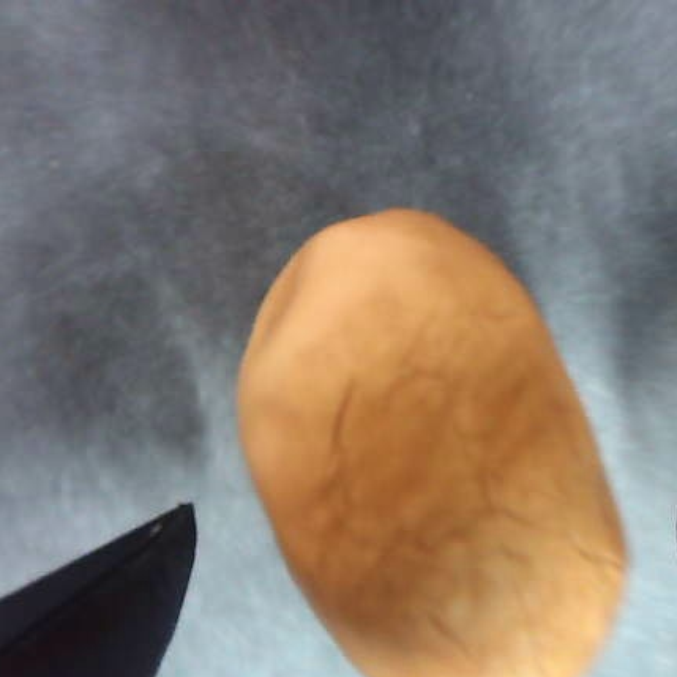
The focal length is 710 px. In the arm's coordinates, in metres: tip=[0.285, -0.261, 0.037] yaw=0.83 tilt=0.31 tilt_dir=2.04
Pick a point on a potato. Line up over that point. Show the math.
Potato: at (431, 475)
Spot straight below the gripper: (439, 524)
Gap right in the image ≈ -0.003 m
Gap up in the image ≈ 0.014 m
Image right, in the arm's axes = (cos(yaw), sin(yaw)) = (cos(0.83), sin(0.83)) = (0.675, 0.738)
Image up, in the arm's axes = (-sin(yaw), cos(yaw)) = (-0.738, 0.675)
Move = gap right × image right + gap up × image up = -0.003 × (0.675, 0.738) + 0.014 × (-0.738, 0.675) = (-0.012, 0.007) m
Target = tip + move = (0.285, -0.261) + (-0.012, 0.007) = (0.273, -0.254) m
Distance to move = √((-0.012)² + 0.007²) = 0.014 m
Already lined up (within 0.02 m)? 0.014 < 0.02, so yes
